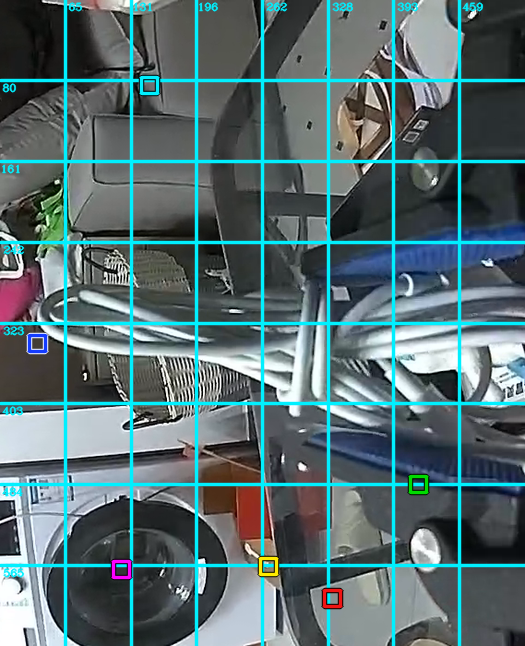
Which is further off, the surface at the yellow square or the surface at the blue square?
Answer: the surface at the blue square
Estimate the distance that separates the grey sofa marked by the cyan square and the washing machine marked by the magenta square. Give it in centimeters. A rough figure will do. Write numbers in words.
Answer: one hundred twenty-seven centimetres
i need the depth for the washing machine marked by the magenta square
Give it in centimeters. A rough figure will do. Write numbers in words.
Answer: one hundred thirty-eight centimetres
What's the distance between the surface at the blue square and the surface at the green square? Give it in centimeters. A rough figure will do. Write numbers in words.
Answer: one hundred eighty-seven centimetres
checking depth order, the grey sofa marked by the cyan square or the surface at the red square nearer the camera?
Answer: the surface at the red square
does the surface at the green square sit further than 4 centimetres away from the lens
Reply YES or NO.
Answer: YES
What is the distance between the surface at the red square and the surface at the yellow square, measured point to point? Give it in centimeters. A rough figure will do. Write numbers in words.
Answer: seventy-nine centimetres
